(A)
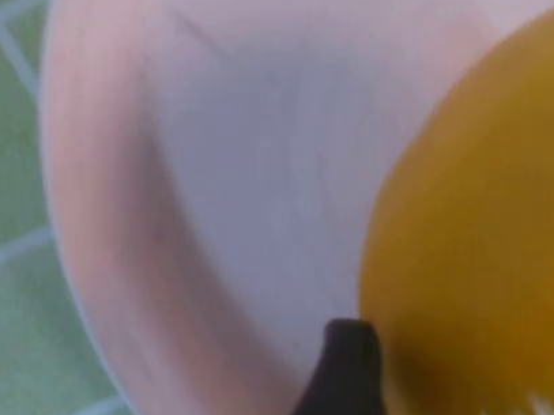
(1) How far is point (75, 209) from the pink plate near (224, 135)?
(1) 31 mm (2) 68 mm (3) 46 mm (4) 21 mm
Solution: 1
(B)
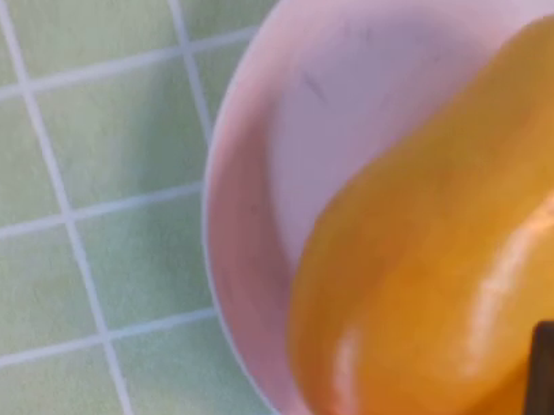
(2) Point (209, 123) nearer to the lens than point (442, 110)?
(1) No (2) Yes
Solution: 1
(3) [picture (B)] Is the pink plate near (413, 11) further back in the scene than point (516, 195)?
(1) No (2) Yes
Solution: 2
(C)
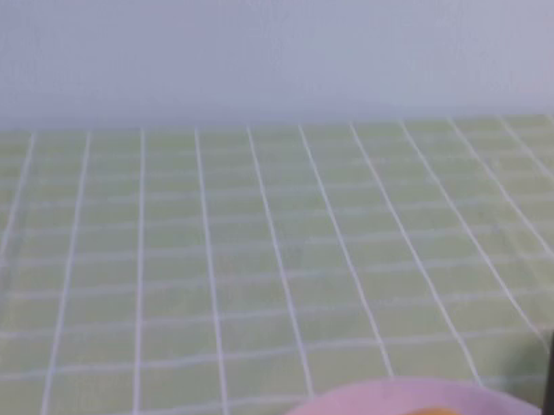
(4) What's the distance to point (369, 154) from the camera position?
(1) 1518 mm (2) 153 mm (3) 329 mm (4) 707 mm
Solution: 4
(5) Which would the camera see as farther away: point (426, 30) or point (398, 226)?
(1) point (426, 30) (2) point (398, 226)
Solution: 1
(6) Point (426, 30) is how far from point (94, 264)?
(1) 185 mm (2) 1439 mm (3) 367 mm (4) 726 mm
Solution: 3
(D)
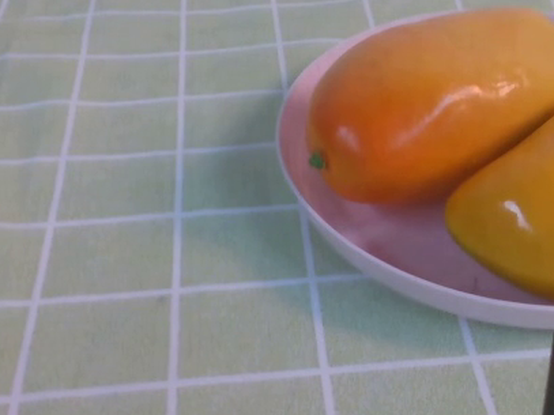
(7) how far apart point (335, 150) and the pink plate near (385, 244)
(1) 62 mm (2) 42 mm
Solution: 2
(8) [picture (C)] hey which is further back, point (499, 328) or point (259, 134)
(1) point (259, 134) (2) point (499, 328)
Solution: 1
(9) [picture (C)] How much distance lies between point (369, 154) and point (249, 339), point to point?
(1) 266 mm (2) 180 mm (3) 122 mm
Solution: 1
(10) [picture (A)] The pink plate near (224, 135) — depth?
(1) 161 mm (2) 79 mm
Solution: 1
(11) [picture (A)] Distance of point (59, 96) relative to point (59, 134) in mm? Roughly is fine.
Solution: 7 mm
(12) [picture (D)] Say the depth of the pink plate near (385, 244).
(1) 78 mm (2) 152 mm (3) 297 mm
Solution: 3
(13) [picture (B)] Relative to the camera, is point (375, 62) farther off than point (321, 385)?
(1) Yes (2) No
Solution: 1
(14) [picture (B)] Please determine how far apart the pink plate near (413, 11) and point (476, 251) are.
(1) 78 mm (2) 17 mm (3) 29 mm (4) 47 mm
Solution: 1
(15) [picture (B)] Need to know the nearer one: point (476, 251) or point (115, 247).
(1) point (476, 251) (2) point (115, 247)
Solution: 1
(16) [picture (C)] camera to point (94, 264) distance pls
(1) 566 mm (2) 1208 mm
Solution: 1
